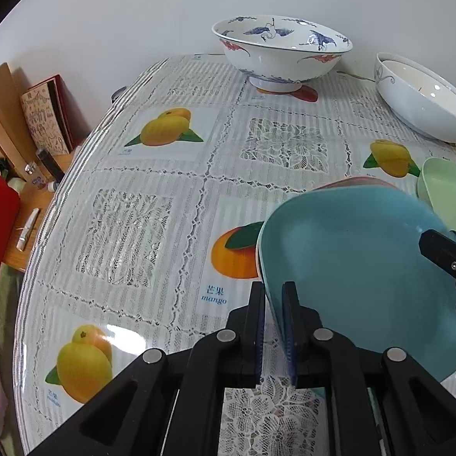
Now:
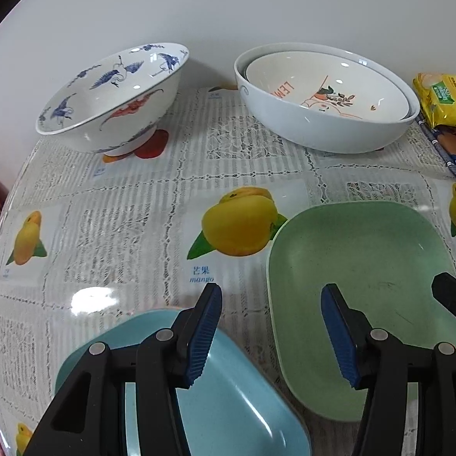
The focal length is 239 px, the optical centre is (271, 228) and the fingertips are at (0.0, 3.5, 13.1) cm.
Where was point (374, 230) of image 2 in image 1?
out of view
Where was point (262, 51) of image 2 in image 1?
[390, 57]
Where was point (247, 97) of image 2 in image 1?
[391, 85]
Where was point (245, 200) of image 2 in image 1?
[391, 146]
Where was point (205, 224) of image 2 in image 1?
[373, 150]
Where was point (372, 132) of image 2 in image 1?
out of view
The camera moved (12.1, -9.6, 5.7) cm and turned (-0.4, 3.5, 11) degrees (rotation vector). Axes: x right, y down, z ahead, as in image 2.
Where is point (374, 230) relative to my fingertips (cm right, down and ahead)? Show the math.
In image 1: out of view, so can't triangulate
Estimated depth: about 17.4 cm
Right of the camera: about 8.0 cm
Down from the camera: about 0.1 cm
Offset = (right, down, depth) - fingertips = (8.0, 0.1, 17.4) - (0.0, 3.5, 13.1) = (8.0, -3.4, 4.3) cm
Between the fingers? no
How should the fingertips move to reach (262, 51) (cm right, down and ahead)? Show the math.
In image 1: (390, 57)
Lens distortion: too large to triangulate
Estimated depth: about 22.8 cm
Right of the camera: about -1.0 cm
Down from the camera: about -21.2 cm
Offset = (right, down, depth) - fingertips = (-1.0, -21.2, 22.8) - (0.0, 3.5, 13.1) = (-1.0, -24.7, 9.7) cm
Between the fingers? no
